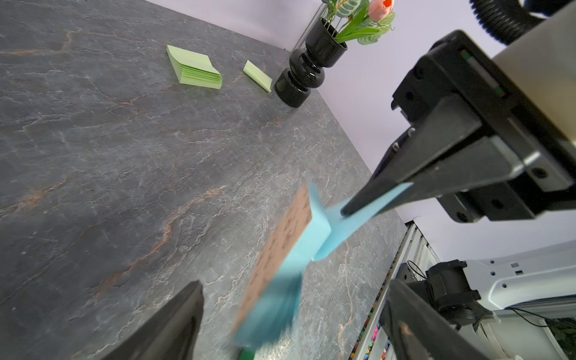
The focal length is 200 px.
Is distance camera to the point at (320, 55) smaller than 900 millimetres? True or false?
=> True.
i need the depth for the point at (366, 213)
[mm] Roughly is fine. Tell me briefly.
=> The point at (366, 213) lies at roughly 111 millimetres from the camera.
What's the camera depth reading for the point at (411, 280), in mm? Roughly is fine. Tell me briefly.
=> Looking through the camera, the point at (411, 280) is about 477 millimetres away.
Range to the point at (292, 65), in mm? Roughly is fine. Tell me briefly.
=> The point at (292, 65) sits 492 millimetres from the camera.
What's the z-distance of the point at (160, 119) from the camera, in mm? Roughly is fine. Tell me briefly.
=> From the viewpoint of this photo, the point at (160, 119) is 298 millimetres away.
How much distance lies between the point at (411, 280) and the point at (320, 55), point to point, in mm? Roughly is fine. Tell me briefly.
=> Measured in 3D, the distance from the point at (411, 280) to the point at (320, 55) is 532 millimetres.
